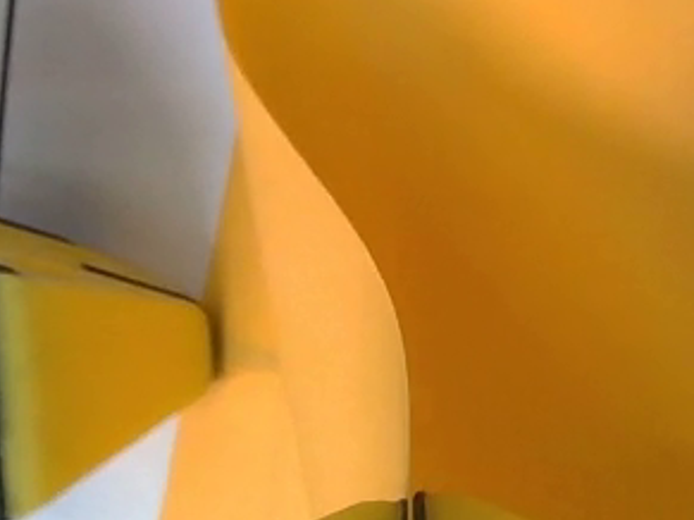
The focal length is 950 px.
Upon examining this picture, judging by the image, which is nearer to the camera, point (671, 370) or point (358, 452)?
point (671, 370)

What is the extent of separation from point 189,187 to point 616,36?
8.5 centimetres

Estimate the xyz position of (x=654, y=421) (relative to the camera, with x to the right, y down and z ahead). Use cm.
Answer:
(3.6, 1.9, 11.0)

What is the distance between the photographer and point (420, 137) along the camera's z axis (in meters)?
0.13

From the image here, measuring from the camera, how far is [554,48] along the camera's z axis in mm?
118

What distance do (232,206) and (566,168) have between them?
0.06m

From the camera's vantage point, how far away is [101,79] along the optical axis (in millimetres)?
188

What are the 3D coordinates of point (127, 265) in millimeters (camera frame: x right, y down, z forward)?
(-41, 1, 179)

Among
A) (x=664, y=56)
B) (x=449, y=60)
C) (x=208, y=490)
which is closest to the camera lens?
(x=664, y=56)

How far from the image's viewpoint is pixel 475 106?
12.6 centimetres

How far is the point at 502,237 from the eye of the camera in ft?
0.41

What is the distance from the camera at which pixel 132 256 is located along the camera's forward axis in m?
0.18

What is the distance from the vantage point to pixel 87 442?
5.57 inches

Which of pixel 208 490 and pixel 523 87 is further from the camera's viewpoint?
pixel 208 490

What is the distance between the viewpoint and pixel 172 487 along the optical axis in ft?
0.57

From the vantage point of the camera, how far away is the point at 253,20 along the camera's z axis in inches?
6.13

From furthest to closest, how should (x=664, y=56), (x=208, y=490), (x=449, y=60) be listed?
(x=208, y=490)
(x=449, y=60)
(x=664, y=56)

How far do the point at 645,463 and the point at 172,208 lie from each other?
9.7 cm

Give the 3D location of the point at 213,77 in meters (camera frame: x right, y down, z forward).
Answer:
(-0.023, -0.032, 0.165)

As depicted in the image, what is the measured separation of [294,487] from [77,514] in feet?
0.21

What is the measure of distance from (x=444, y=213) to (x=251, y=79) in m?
0.04

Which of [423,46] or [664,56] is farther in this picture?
[423,46]
